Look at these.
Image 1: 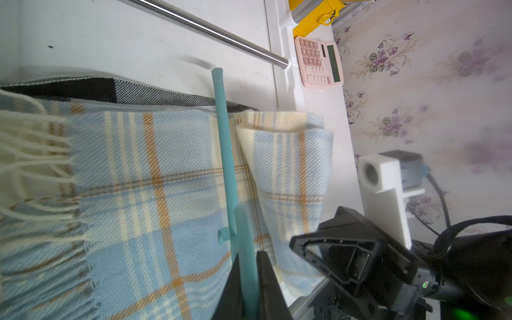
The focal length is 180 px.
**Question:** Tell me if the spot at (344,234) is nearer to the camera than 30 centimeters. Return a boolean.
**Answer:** true

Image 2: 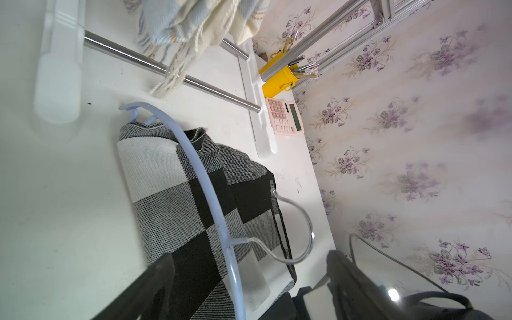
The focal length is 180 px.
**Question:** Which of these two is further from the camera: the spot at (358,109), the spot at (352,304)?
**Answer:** the spot at (358,109)

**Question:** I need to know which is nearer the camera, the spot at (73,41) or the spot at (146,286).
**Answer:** the spot at (146,286)

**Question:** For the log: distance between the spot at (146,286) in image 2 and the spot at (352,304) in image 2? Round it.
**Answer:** ~8 centimeters

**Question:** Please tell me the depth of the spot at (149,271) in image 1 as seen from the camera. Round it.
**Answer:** ~17 centimeters

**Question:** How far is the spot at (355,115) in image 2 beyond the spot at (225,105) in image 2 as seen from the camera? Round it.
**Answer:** ~29 centimeters

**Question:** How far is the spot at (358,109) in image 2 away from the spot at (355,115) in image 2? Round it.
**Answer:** ~3 centimeters

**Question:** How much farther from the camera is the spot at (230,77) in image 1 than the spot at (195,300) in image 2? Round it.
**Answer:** 7 centimeters

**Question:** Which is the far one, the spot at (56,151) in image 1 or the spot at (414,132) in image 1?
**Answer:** the spot at (414,132) in image 1

